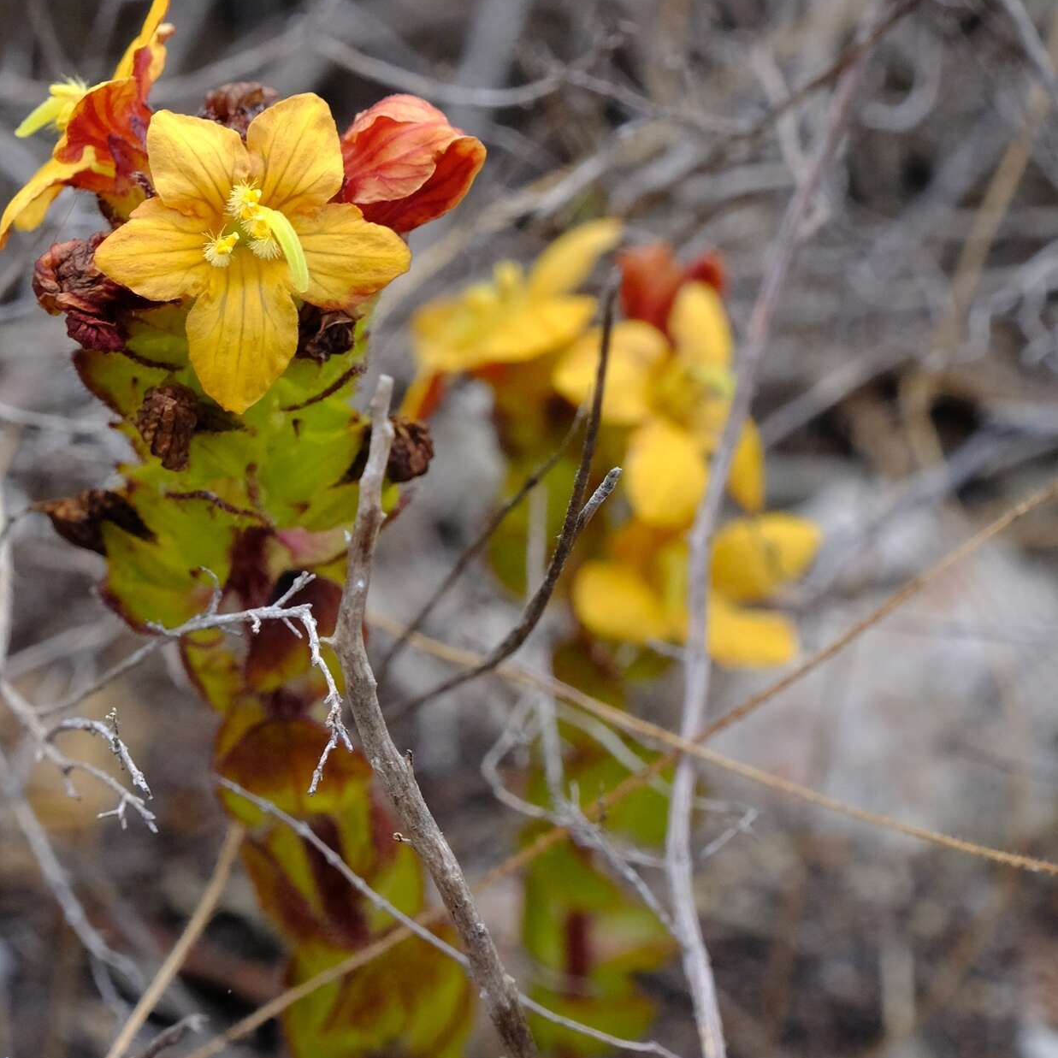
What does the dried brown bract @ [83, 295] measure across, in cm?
0.7
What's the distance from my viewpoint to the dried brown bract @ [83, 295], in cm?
19.2
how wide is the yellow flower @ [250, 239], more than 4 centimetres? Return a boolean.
false
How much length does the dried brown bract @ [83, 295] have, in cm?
1.2
